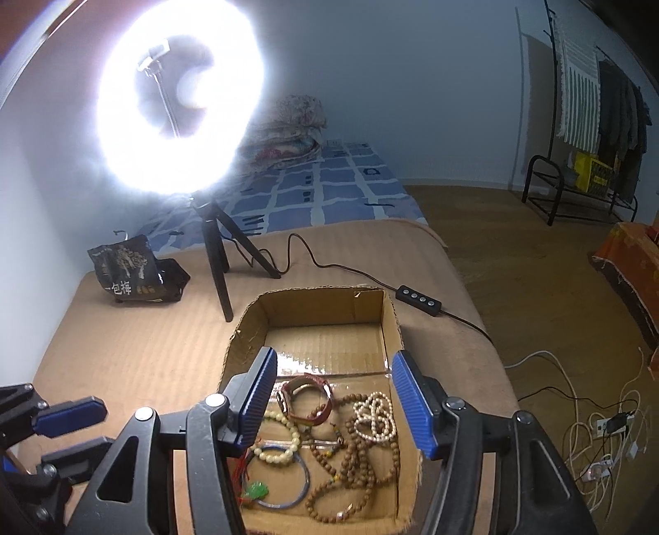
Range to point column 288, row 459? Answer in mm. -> 207 mm
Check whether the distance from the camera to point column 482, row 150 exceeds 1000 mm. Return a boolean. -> True
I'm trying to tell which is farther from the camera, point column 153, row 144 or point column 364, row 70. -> Point column 364, row 70
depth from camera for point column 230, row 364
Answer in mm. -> 245 mm
